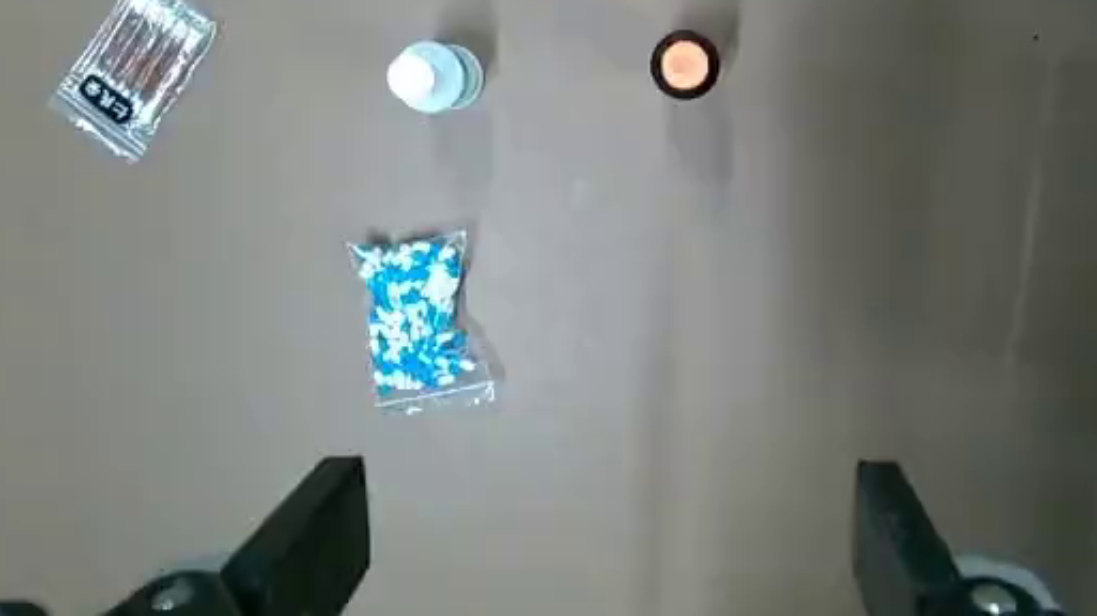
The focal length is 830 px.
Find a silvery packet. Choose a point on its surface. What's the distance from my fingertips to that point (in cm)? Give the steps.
Where the fingertips would meet: at (616, 473), depth ≈ 15.6 cm
Silvery packet: at (135, 65), depth ≈ 60.8 cm
Ahead = object depth - fingertip depth = 60.8 - 15.6 = 45.2 cm
Right of the fingertips ≈ -37.9 cm
Down from the fingertips ≈ -15.4 cm
Distance = √(ahead² + right² + down²) = √(45.2² + (-37.9)² + (-15.4)²) = 61.0 cm
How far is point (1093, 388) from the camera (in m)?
0.633
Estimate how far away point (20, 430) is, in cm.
65.5
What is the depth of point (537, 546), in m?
0.661
